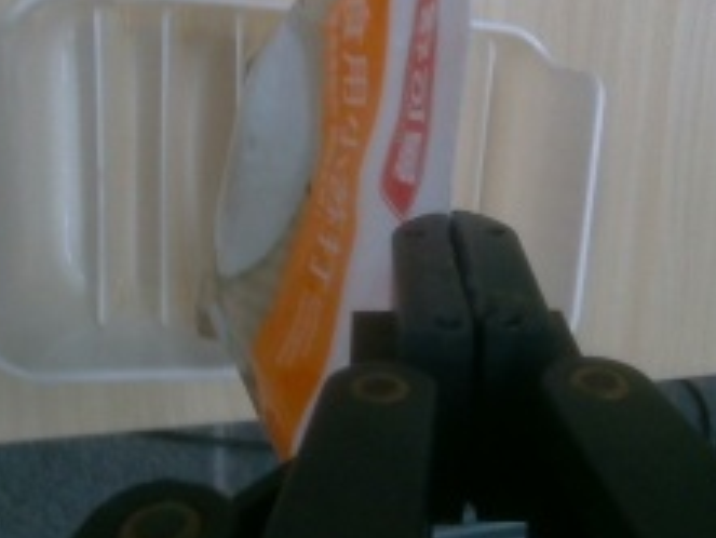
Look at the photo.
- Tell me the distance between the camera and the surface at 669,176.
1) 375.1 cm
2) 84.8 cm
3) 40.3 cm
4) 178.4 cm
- 3
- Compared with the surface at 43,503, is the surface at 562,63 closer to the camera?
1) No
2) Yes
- 2
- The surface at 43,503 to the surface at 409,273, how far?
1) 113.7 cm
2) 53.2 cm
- 1
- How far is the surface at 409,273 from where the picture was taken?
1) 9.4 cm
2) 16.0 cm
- 1
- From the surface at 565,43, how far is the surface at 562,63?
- 1.0 cm.
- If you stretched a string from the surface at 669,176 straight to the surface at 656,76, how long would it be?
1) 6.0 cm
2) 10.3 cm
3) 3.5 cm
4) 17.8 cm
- 1
